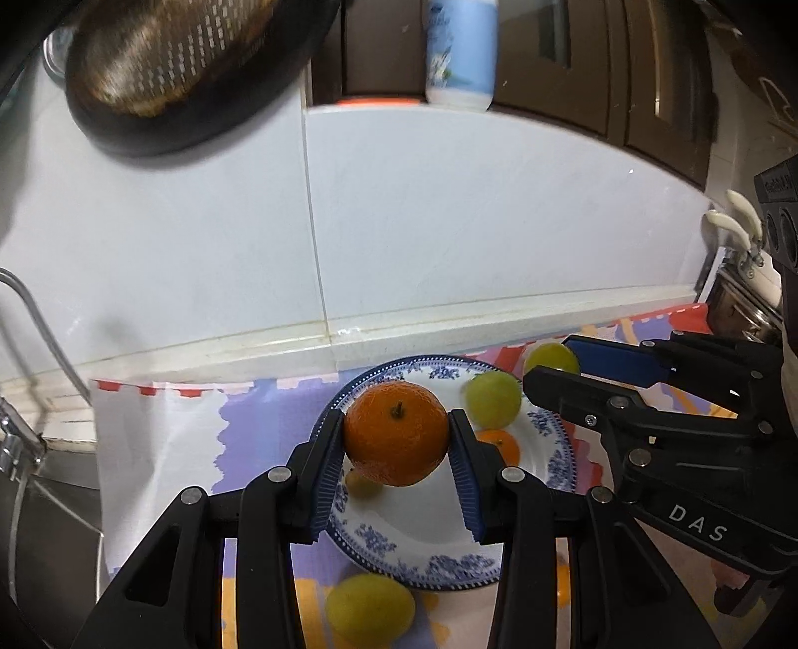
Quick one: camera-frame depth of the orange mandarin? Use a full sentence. In camera coordinates, the orange mandarin has a depth of 9.0 cm.
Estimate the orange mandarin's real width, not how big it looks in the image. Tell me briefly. The estimated width of the orange mandarin is 3.6 cm.
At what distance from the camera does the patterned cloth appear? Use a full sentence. The distance from the camera to the patterned cloth comes out to 21.9 cm.
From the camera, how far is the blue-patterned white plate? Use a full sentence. From the look of it, the blue-patterned white plate is 15.9 cm from the camera.
